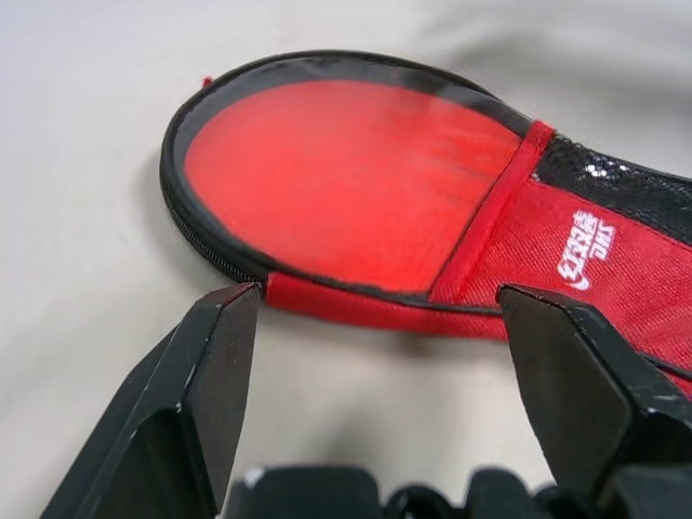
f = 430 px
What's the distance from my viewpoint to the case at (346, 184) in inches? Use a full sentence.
The distance between the lens and the case at (346, 184) is 7.3 inches.
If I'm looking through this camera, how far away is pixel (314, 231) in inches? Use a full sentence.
Pixel (314, 231) sits 6.4 inches from the camera.
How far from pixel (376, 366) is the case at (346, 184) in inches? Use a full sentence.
The straight-line distance between the case at (346, 184) and pixel (376, 366) is 3.2 inches.
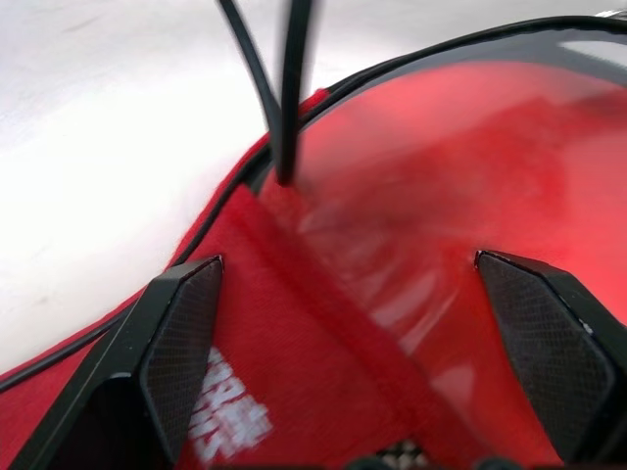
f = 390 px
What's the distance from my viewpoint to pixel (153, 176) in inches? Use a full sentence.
The distance between the lens and pixel (153, 176) is 5.4 inches.
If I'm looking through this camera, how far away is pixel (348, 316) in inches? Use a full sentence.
Pixel (348, 316) sits 3.8 inches from the camera.
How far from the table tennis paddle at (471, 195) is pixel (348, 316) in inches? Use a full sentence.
The straight-line distance between pixel (348, 316) and the table tennis paddle at (471, 195) is 2.1 inches.
